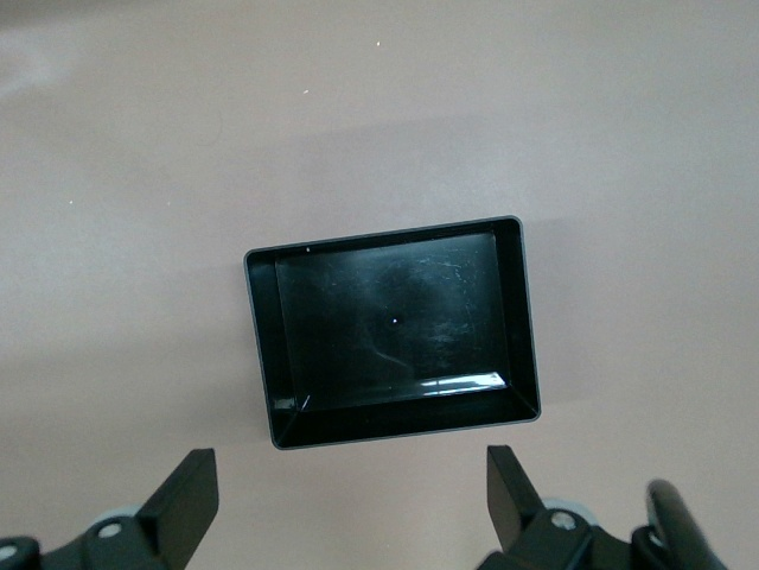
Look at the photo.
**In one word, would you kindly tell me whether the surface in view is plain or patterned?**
Plain

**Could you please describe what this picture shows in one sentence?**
An empty, shiny black rectangular tray sits on a plain, pale greyish-beige surface, with two dark gripper fingers reaching in from the bottom edge.

**By how much should the gripper move forward to bring its tips level with the box near (527, 320)?**
0.386 m

**How far across, left or right, is the box near (527, 320) from the jaws?**
Right: 0.188 m

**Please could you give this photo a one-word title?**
Tray

